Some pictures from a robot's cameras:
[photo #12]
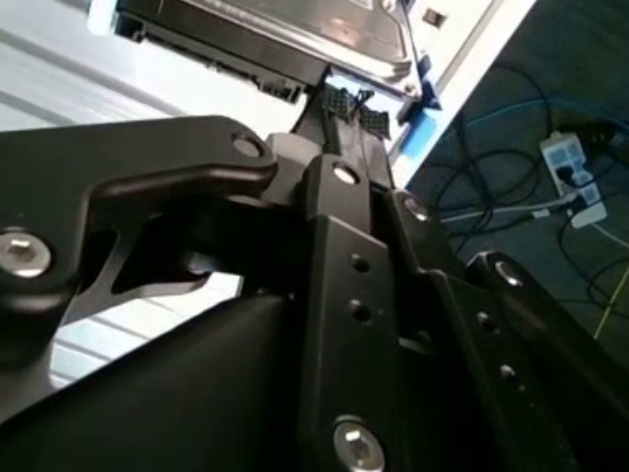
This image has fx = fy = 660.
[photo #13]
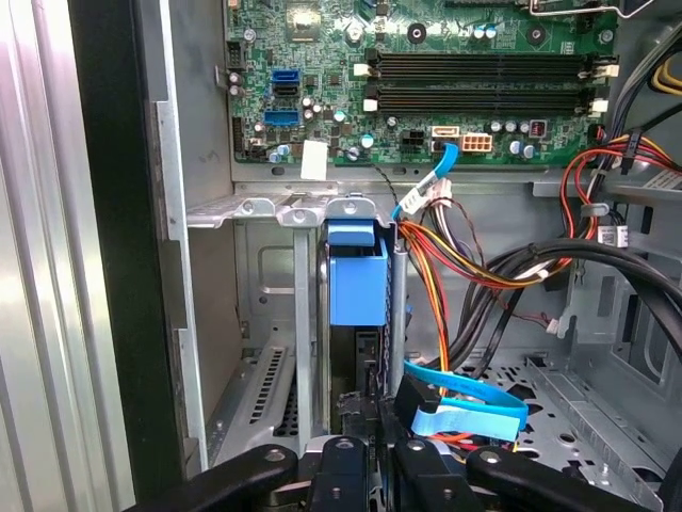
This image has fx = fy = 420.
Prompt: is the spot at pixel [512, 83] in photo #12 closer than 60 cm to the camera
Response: no

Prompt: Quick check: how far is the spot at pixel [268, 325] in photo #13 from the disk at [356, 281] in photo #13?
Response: 19 cm

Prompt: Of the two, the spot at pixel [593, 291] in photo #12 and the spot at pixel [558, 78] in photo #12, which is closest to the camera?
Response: the spot at pixel [558, 78] in photo #12

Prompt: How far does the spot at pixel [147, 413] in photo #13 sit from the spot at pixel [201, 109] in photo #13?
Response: 16 cm

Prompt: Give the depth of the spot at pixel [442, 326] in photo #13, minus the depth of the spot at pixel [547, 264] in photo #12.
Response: -127 cm

